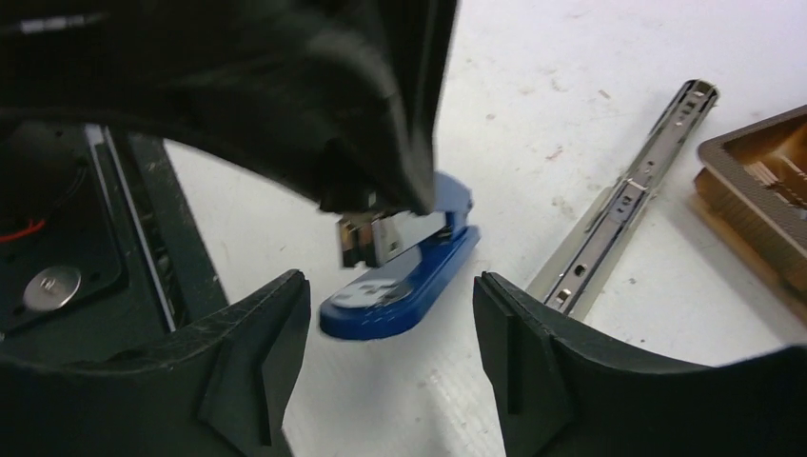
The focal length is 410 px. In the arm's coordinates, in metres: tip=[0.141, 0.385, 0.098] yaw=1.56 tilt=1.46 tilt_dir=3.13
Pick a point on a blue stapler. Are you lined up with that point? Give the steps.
Blue stapler: at (409, 278)
Spot straight below the gripper: (392, 278)
Error right in the image ≈ 0.007 m
Error up in the image ≈ 0.005 m
Image right, in the arm's axes = (cos(yaw), sin(yaw)) = (cos(1.56), sin(1.56)) = (0.011, 1.000)
Image up, in the arm's axes = (-sin(yaw), cos(yaw)) = (-1.000, 0.011)
Move = error right × image right + error up × image up = 0.007 × (0.011, 1.000) + 0.005 × (-1.000, 0.011) = (-0.005, 0.007) m
Target = tip + move = (0.141, 0.385) + (-0.005, 0.007) = (0.136, 0.392) m
Distance to move = √((-0.005)² + 0.007²) = 0.009 m
Lined up (within 0.02 m)? 0.009 < 0.02, so yes
